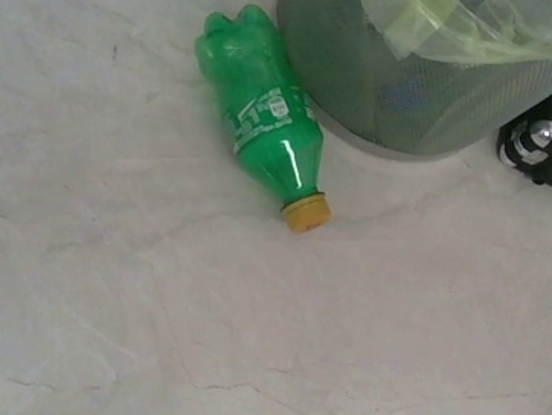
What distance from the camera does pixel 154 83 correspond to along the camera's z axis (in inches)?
17.72

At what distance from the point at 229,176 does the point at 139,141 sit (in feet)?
0.216

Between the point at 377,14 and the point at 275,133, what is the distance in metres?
0.108

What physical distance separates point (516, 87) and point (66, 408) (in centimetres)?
33.4

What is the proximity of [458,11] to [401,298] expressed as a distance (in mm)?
223

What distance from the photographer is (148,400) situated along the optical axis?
0.377 metres

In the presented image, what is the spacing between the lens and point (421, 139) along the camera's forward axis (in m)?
0.440

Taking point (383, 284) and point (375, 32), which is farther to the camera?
point (383, 284)

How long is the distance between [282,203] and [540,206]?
23.6 centimetres

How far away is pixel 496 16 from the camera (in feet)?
0.918

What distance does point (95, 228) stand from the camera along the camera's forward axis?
1.327 feet

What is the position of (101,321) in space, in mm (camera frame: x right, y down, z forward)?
(-107, 71, 386)

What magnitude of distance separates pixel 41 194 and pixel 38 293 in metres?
0.064

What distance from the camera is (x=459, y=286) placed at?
1.502 feet

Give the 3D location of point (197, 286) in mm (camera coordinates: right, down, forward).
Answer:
(-51, 53, 408)

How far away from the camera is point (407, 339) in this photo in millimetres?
432

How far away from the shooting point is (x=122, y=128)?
1.417 feet

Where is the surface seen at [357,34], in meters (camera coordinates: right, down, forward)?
(0.051, -0.106, 0.367)

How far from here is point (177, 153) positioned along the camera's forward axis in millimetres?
436

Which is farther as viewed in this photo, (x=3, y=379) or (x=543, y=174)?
(x=543, y=174)

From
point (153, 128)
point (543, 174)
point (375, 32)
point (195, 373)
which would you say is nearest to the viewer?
point (375, 32)

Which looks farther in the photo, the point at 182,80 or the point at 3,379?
the point at 182,80

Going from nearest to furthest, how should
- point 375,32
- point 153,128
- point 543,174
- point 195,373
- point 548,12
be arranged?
1. point 548,12
2. point 375,32
3. point 195,373
4. point 153,128
5. point 543,174
